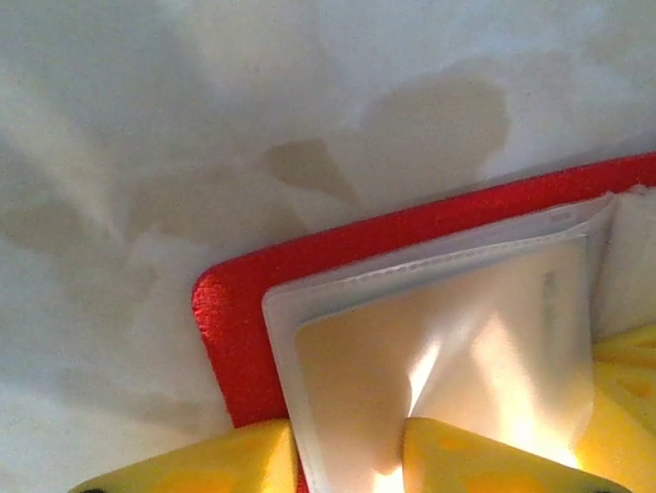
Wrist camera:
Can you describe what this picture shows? Yellow gripper fingers are at a clear plastic sleeve with a tan card-like insert and a red border, on a pale, blotchy surface.
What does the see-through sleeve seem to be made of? It seems to be made of clear, flexible plastic.
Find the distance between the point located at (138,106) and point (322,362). Straight line: 4.7cm.
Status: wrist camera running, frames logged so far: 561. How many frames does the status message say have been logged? It says 561 frames have been logged.
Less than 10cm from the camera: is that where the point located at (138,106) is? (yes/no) Yes
